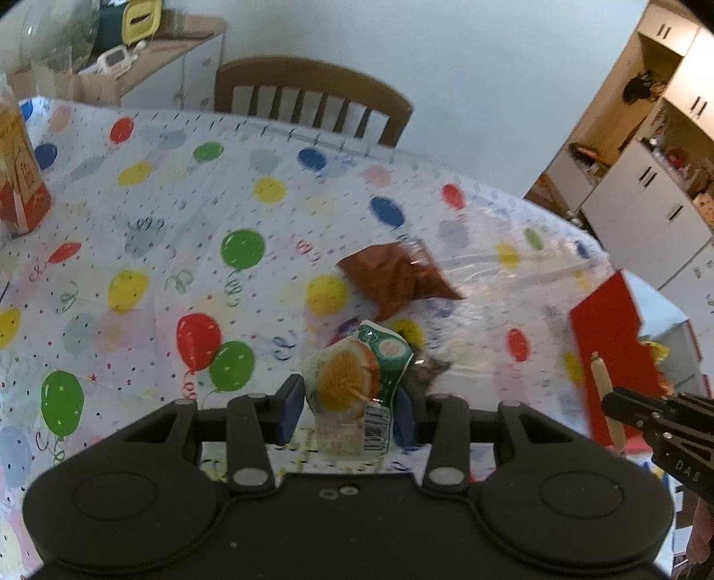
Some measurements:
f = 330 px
Compared to the orange-print packet located at [353, 379], how much farther from the lens is pixel [567, 285], in cm? Return JSON.
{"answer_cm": 30.7}
Of pixel [373, 310] and pixel [299, 82], which lies nearer to the camera? Return JSON.
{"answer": "pixel [373, 310]"}
hey which is further back, pixel [255, 346] or pixel [324, 178]
Return JSON.
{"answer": "pixel [324, 178]"}
Work out how far pixel [79, 209] is from the camera's viewpoint. Use cm. Return JSON.
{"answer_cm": 26.9}
